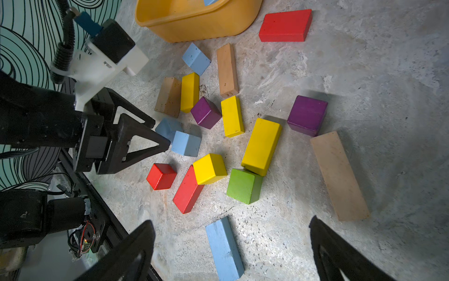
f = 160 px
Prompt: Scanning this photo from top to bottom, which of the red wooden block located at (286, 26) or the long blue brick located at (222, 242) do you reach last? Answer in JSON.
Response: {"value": "the long blue brick"}

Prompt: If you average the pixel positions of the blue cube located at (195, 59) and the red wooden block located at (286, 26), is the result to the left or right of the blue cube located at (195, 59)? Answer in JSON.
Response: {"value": "right"}

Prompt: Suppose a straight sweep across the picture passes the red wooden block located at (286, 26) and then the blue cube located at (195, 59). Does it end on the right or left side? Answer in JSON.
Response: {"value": "left"}

